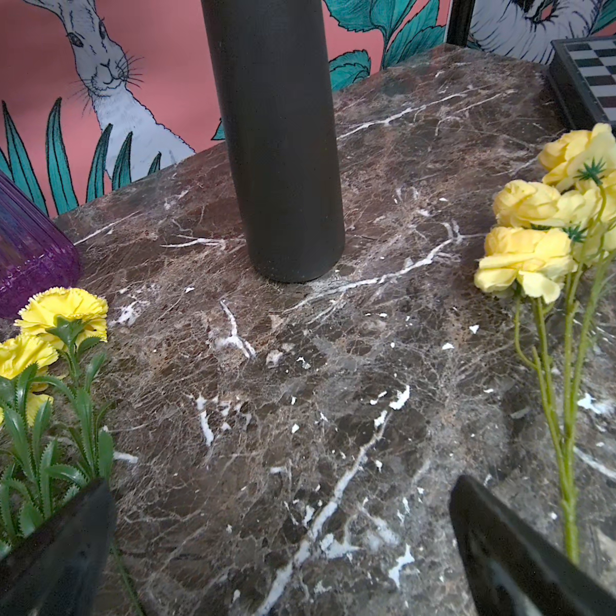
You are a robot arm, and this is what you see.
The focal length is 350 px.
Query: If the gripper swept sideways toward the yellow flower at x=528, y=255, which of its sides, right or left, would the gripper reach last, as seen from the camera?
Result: right
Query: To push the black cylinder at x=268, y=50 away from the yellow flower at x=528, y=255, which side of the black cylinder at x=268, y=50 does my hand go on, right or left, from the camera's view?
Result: right
